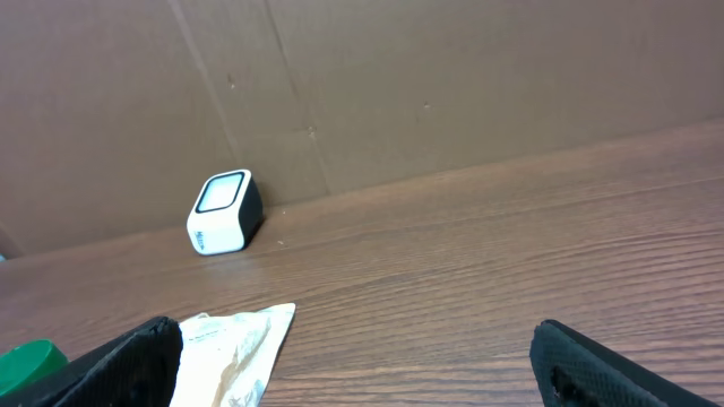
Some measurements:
The in-plane displacement between the gripper axis and the green-lidded jar amounts to 26 centimetres left and 17 centimetres down.
The gripper's remaining advance to be level with the green-lidded jar is 14 centimetres.
